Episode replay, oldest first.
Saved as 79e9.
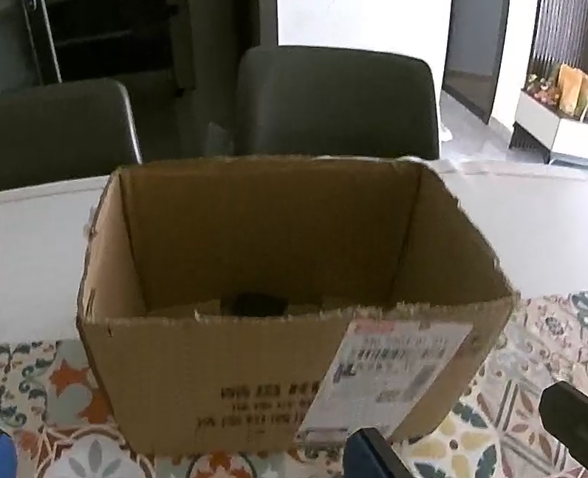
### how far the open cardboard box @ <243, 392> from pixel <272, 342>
47 millimeters.

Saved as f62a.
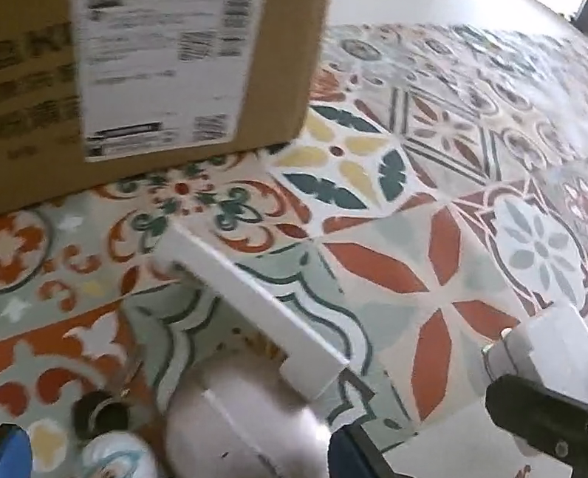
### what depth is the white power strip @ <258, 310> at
141 millimeters.

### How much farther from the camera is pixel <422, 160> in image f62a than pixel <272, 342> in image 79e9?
55 millimeters.

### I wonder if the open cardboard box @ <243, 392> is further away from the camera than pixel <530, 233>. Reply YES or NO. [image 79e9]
NO.

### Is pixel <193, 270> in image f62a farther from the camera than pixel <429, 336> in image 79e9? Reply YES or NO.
NO.

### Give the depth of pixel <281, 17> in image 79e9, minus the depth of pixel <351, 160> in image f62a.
1038 millimeters.

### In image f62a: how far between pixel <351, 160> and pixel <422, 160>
48 millimeters.

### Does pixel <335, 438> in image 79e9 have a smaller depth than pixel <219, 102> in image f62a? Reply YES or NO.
NO.

